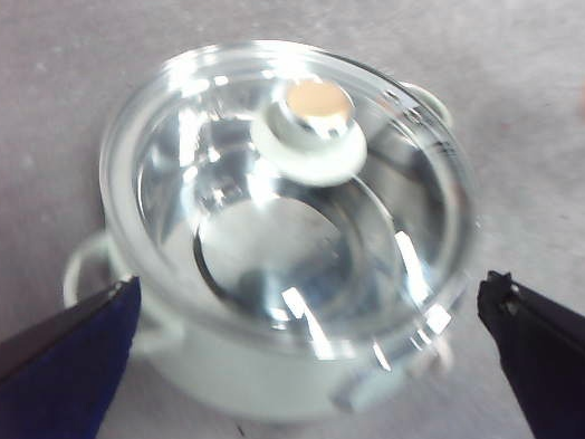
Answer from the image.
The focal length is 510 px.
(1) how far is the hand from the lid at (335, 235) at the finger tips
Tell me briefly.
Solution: Approximately 31 cm.
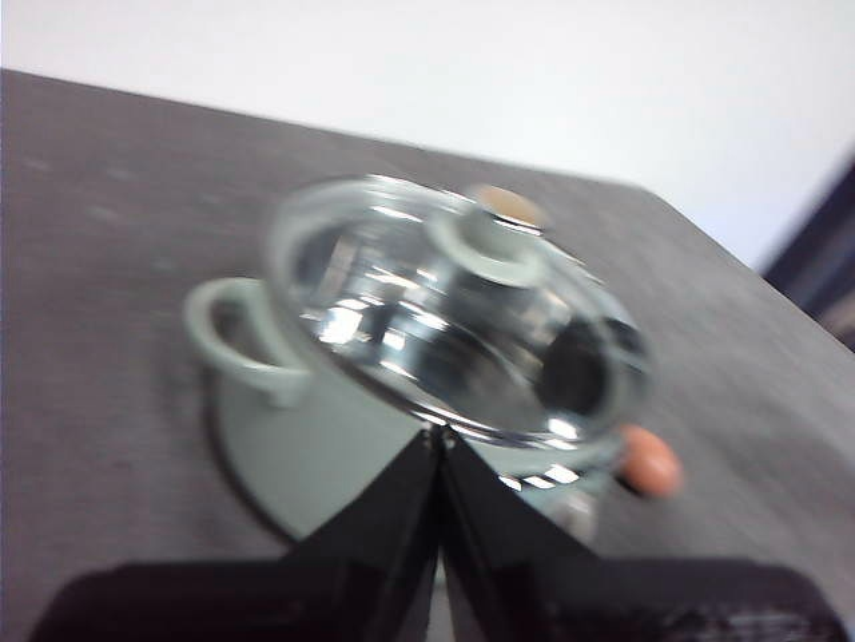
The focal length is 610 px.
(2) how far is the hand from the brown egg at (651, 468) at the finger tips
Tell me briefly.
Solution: Approximately 39 cm.
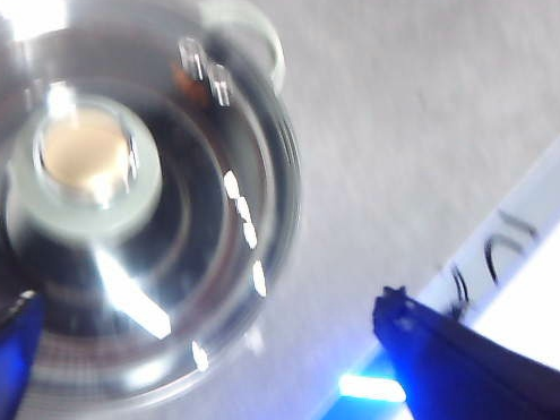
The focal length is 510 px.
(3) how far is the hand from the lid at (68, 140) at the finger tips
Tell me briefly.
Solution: Approximately 13 cm.
